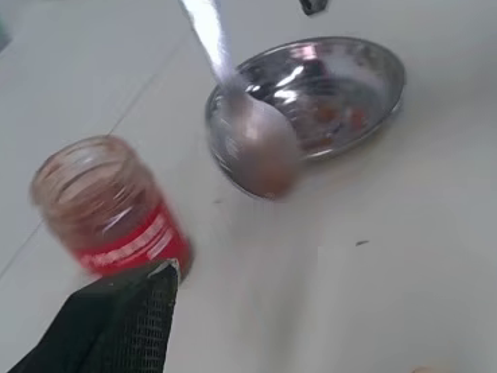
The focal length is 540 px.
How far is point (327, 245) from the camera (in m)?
0.30
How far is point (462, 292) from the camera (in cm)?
26.4
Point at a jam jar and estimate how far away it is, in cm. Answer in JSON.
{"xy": [109, 205], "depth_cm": 25.2}
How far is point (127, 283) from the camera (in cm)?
8.0
